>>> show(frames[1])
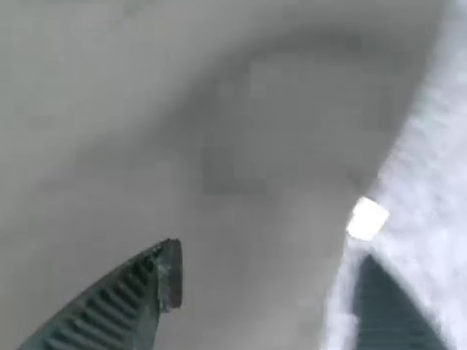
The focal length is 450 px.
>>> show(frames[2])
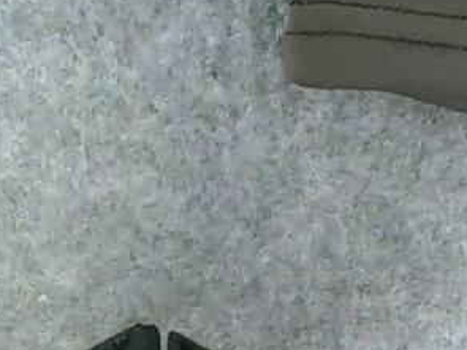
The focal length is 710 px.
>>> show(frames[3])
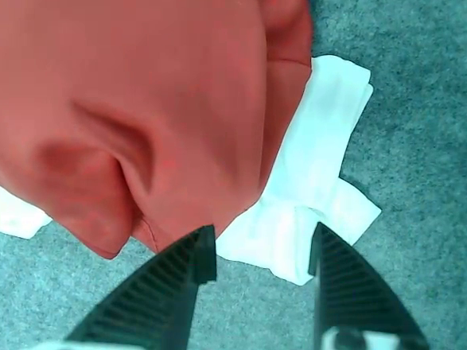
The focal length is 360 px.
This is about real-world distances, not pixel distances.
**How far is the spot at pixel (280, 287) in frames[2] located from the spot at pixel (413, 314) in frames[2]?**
~0.04 meters

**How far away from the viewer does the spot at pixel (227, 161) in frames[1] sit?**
The camera is 0.17 meters from the spot at pixel (227, 161) in frames[1].

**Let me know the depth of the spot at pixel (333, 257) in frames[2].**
Maybe 0.22 meters.

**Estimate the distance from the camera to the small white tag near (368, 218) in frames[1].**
0.18 meters from the camera.

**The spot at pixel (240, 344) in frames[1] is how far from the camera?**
0.19 meters, roughly.

